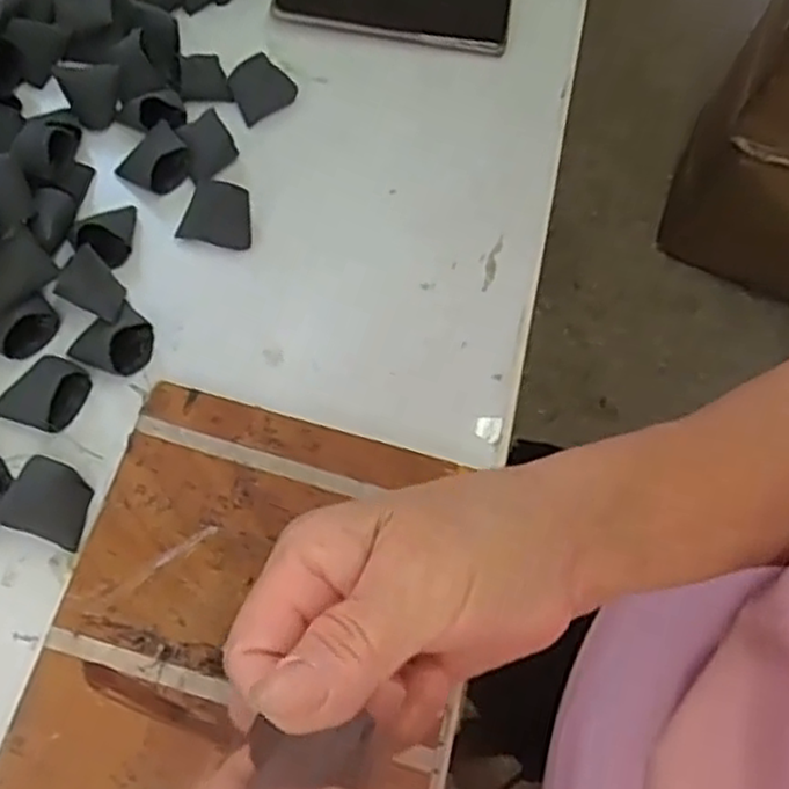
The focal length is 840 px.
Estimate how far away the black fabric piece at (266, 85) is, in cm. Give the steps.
Edge pixels: (233, 102), (285, 72)
Actual span: about 3.9 cm
Span in pixels = sqrt((285 - 233)^2 + (102 - 72)^2) = 60 px
Distance from the camera = focal length * actual span / span in pixels = 840 * 3.9 / 60 = 54.6 cm
